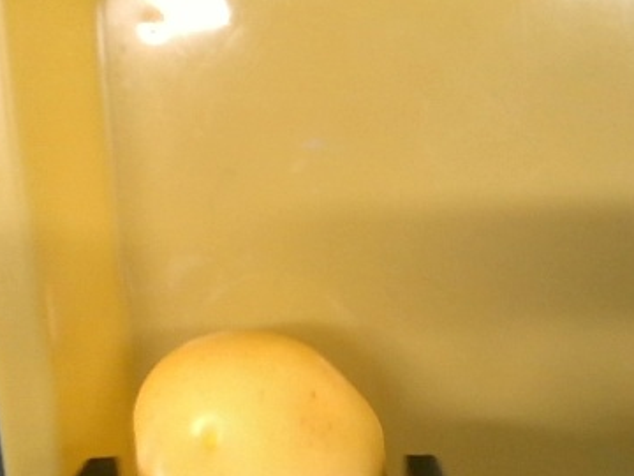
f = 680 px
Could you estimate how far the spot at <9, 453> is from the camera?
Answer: 159mm.
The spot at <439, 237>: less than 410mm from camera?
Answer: Yep.
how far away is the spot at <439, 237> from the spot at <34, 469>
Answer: 115mm.
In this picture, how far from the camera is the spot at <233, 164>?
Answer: 174mm.
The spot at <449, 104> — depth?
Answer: 172mm.
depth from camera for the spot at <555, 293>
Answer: 180mm.
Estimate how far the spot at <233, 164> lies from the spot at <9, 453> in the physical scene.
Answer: 88mm.
